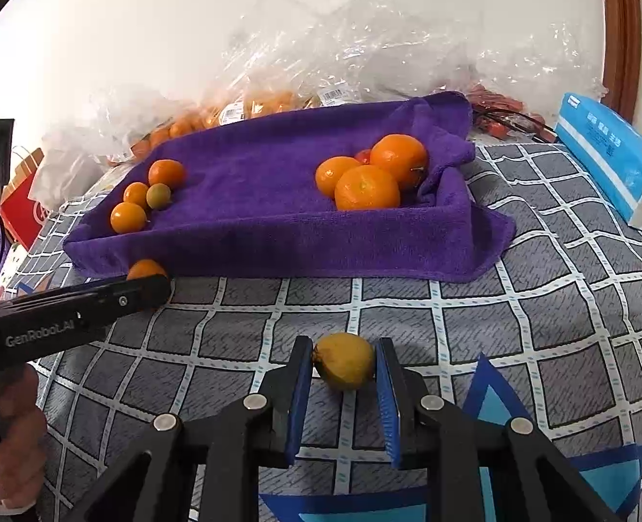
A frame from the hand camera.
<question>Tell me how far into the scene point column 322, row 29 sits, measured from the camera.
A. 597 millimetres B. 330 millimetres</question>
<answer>B.</answer>
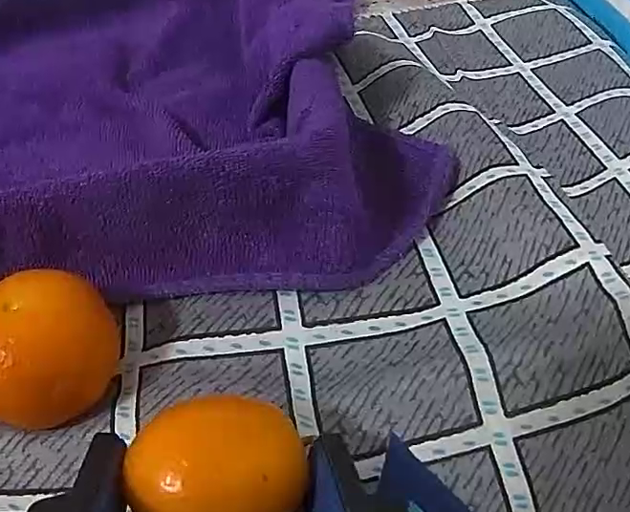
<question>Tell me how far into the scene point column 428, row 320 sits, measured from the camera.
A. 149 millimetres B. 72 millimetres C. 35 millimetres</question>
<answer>A.</answer>
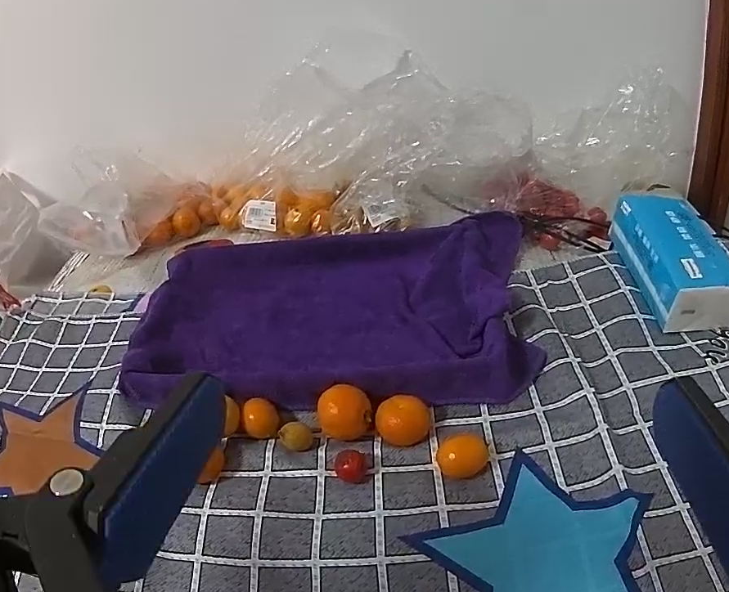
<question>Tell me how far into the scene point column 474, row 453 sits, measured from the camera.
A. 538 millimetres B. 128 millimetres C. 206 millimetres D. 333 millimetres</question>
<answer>D.</answer>
